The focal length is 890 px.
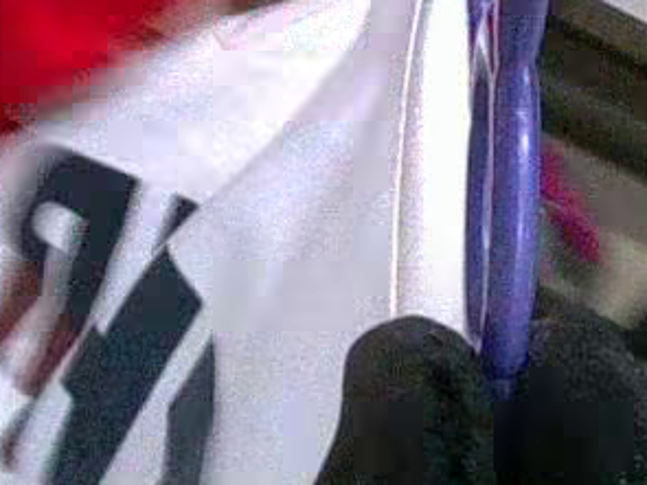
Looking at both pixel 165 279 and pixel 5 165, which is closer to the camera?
pixel 165 279

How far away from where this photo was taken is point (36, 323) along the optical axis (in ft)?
1.055

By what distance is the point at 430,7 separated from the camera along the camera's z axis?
0.458 ft

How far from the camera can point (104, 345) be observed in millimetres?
263

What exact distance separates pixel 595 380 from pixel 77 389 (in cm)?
21.9

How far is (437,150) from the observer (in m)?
0.117

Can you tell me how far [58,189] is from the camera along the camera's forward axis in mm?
318

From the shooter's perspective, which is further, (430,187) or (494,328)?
(430,187)

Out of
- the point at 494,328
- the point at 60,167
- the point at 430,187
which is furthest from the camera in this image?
the point at 60,167

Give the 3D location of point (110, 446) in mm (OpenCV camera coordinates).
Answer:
(-55, 54, 234)

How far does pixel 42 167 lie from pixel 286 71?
116 millimetres

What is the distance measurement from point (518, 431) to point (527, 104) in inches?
1.43

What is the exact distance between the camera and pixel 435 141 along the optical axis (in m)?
0.118

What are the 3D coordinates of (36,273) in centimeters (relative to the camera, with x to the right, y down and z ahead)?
(-10.2, 1.2, 32.7)

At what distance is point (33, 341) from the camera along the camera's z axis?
0.320 m

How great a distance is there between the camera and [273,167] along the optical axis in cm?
19.3

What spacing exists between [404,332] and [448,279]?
22mm
